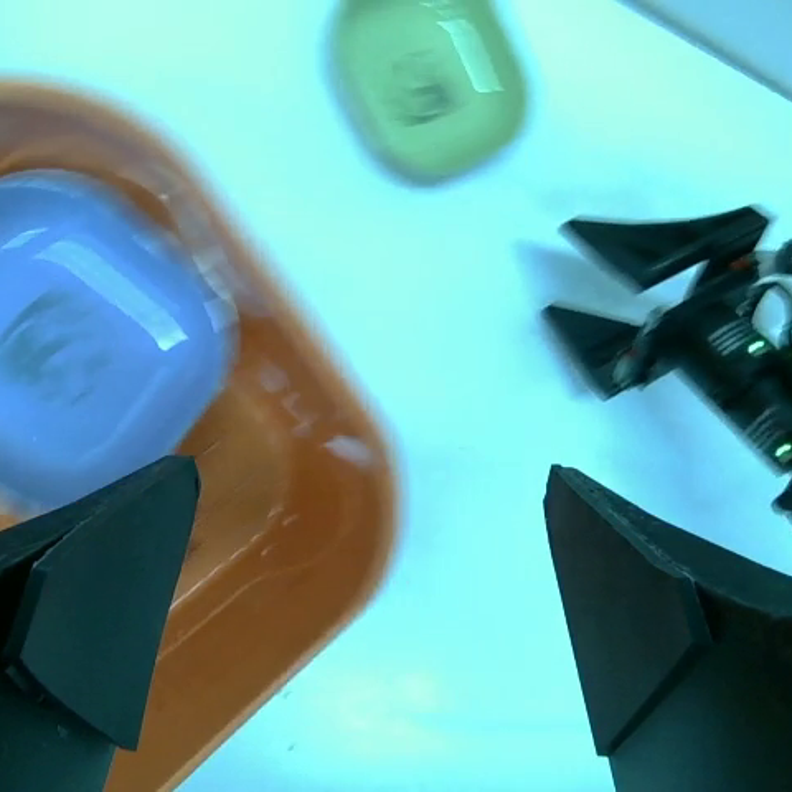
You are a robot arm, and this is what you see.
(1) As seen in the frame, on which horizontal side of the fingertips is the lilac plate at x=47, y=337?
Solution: left
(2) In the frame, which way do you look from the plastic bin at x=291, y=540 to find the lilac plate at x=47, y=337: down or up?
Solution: up
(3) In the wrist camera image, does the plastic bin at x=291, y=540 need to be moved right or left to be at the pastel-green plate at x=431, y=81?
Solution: right
